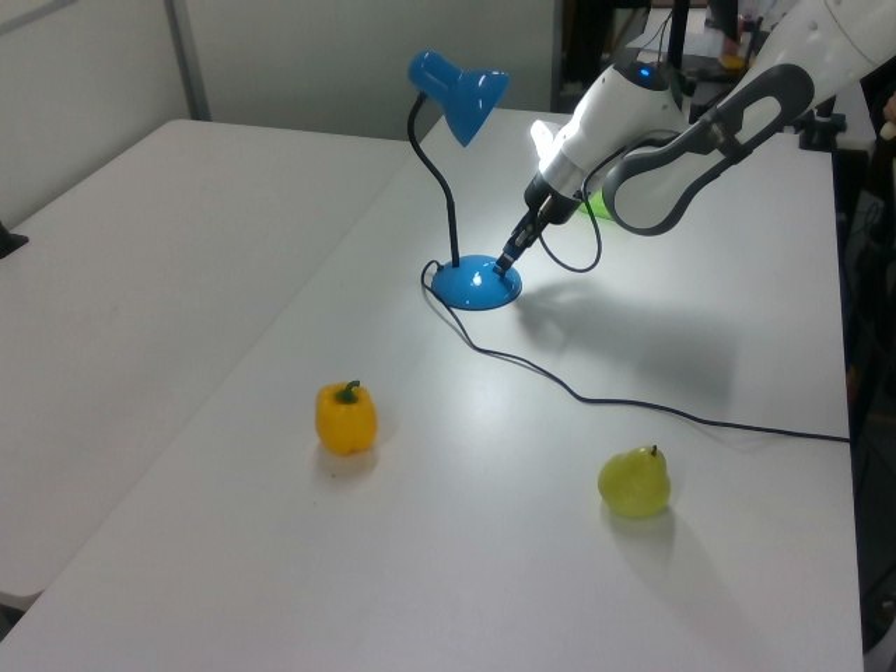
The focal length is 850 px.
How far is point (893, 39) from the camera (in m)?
0.865
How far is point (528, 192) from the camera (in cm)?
116.3
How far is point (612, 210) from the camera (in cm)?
102.0
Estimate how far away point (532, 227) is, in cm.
117.5
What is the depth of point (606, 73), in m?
1.033
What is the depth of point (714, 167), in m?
0.949
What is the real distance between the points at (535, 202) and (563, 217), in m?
0.044
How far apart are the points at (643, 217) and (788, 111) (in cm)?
19.0
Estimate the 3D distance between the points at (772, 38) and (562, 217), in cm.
34.9
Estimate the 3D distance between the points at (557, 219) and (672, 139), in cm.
19.5
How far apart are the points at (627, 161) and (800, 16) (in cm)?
23.1
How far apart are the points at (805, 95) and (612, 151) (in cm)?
24.3
